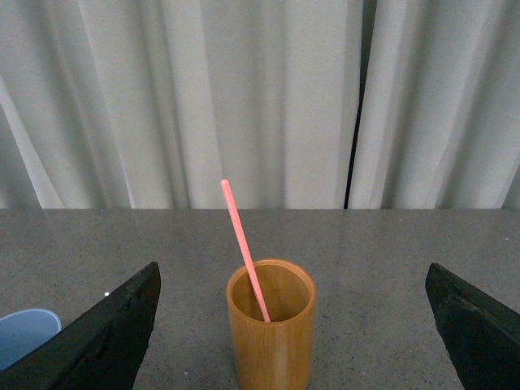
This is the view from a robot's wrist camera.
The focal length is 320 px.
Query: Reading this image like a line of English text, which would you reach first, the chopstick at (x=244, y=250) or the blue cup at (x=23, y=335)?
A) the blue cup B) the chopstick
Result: A)
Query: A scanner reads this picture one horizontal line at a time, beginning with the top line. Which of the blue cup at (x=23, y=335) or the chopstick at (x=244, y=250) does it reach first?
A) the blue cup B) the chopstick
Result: B)
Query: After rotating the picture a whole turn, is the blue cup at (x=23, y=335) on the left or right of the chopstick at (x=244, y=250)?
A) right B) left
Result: B)
